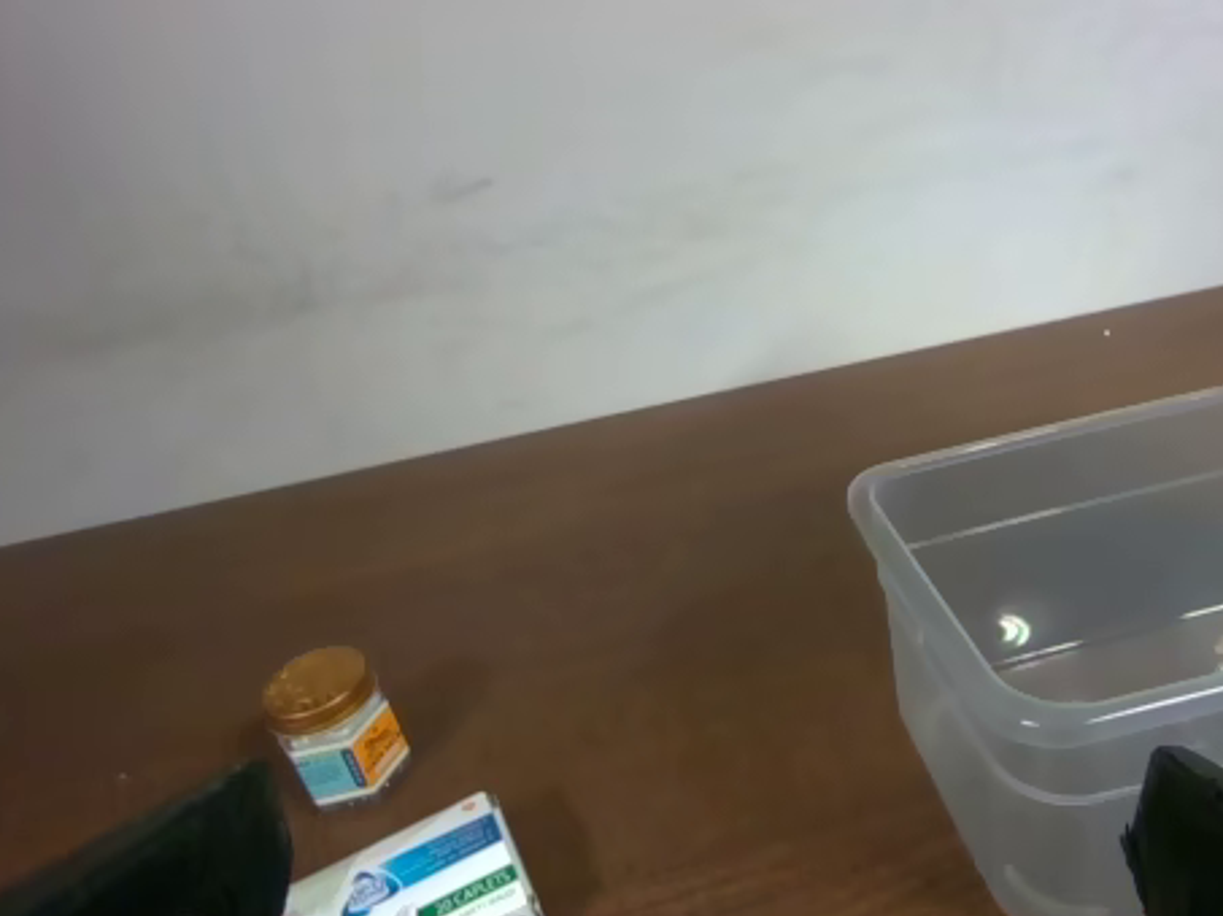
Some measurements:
[request] Okay, and how long is the jar near (328,711)? Round it. Tell me briefly.
[reply] That's around 6 cm.
[request] What's the depth of the jar near (328,711) in this frame? Round it. Tell me briefly.
[reply] It's about 31 cm away.
